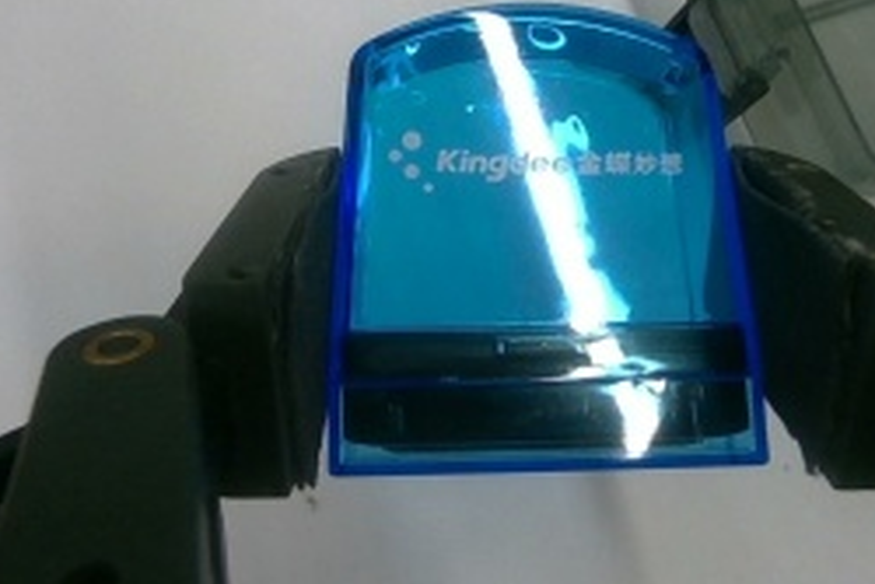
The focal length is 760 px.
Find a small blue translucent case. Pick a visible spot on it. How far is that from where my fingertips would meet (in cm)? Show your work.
Where the fingertips would meet: at (537, 281), depth ≈ 11.2 cm
Small blue translucent case: at (544, 347), depth ≈ 8.0 cm
Forward = object depth - fingertip depth = 8.0 - 11.2 = -3.2 cm
Right of the fingertips ≈ -0.2 cm
Down from the fingertips ≈ 0.5 cm
Total distance = sqrt(forward^2 + right^2 + down^2) = sqrt((-3.2)^2 + (-0.2)^2 + 0.5^2) = 3.2 cm
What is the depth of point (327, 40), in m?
0.18
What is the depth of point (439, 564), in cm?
15.0
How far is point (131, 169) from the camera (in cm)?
17.3
